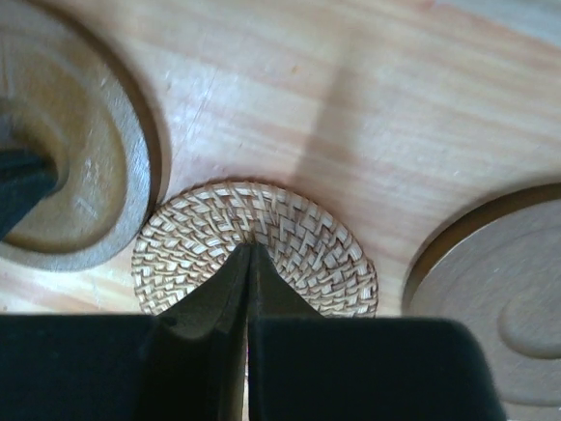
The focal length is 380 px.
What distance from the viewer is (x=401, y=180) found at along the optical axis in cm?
13.6

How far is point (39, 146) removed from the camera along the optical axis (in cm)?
14.0

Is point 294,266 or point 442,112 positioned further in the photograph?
point 294,266

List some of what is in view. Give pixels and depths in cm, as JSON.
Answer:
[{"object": "woven tan coaster", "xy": [280, 237], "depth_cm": 14.8}]

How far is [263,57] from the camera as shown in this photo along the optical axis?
0.123m

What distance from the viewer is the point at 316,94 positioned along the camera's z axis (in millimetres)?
126

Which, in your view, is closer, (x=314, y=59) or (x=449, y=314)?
(x=314, y=59)

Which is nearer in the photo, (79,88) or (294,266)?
(79,88)

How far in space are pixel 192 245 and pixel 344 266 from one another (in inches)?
2.45

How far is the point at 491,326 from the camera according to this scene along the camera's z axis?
5.98 inches

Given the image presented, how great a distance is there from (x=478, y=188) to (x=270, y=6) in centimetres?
9.4

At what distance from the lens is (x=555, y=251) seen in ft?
0.439

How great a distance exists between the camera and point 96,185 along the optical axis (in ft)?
0.470

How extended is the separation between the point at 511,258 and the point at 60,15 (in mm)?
176

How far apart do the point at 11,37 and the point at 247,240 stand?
0.108 metres

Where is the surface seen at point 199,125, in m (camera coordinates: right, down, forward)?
(-0.030, -0.031, 0.135)

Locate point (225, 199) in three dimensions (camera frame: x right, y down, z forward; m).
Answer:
(-0.021, -0.004, 0.145)

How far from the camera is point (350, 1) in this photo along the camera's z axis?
0.113 meters
